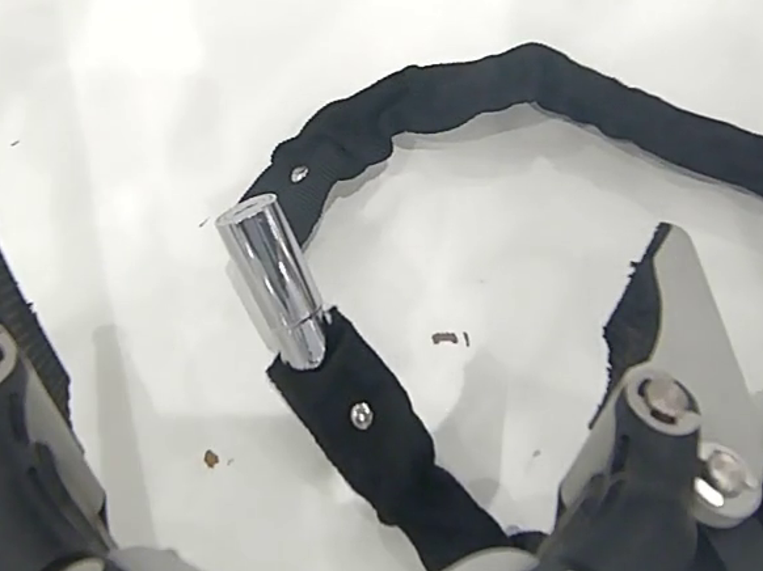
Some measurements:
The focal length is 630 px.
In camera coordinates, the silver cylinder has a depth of 16.7 cm.
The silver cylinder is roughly 1.8 cm across.
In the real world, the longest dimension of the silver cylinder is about 5.0 cm.
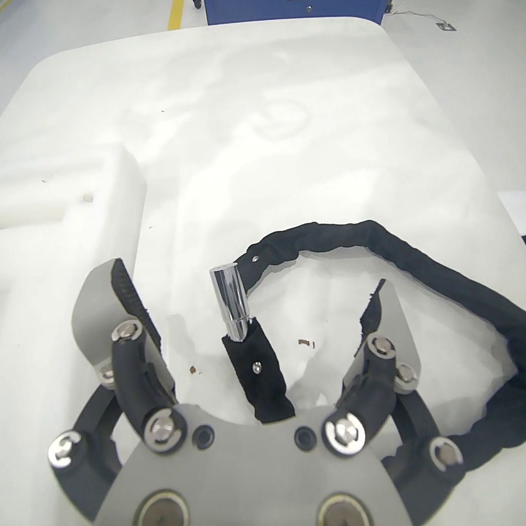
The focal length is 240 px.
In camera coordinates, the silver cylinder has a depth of 14.7 cm.
